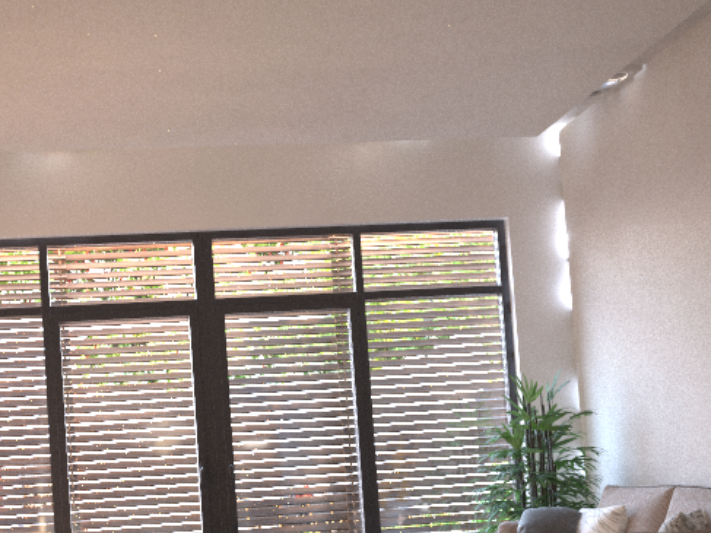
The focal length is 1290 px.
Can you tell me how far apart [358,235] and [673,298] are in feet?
8.30

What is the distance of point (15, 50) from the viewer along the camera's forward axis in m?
6.81

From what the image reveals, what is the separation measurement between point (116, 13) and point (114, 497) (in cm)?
394

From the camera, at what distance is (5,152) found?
9.15m

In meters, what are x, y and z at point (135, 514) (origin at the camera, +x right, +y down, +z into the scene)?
(-1.58, 1.77, 9.07)

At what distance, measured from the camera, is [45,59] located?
698cm

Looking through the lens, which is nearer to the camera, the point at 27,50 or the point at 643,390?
the point at 27,50

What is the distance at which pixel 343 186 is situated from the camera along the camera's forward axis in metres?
9.58

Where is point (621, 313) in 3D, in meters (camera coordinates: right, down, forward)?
(1.80, 0.32, 8.86)

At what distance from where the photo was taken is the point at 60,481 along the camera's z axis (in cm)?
894

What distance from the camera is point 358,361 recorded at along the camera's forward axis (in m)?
9.48

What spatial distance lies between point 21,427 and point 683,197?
473 centimetres

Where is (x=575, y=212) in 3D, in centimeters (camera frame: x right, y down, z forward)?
(161, -38, 964)

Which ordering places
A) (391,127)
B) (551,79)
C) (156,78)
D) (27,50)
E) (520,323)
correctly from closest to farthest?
(27,50), (156,78), (551,79), (391,127), (520,323)

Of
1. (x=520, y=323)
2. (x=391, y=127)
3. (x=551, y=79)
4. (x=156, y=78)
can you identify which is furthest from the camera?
(x=520, y=323)

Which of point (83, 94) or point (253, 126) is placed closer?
point (83, 94)

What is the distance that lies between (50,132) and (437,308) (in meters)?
3.14

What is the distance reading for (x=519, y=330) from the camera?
9.65m

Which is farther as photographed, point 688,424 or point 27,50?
point 688,424

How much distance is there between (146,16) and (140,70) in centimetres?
85

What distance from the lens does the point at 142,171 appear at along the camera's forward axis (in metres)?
9.31

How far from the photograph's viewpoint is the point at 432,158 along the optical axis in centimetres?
974

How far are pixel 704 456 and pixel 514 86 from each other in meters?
2.54
